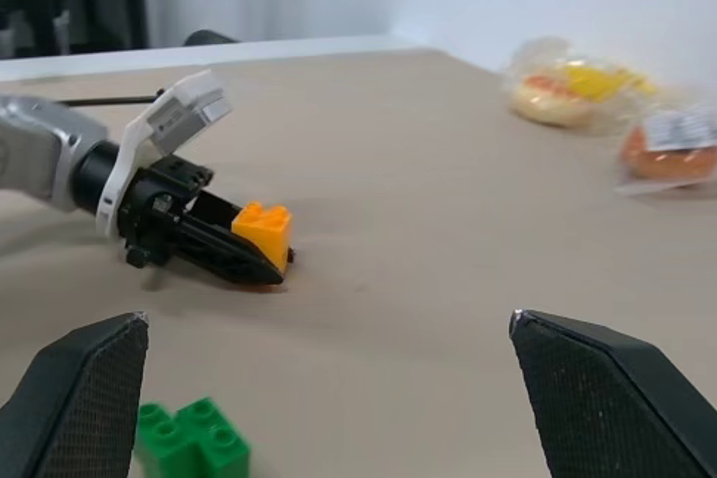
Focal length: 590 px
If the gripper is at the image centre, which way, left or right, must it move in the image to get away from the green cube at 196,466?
right

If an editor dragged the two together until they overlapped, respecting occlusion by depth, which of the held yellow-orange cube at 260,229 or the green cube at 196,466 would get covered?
the held yellow-orange cube

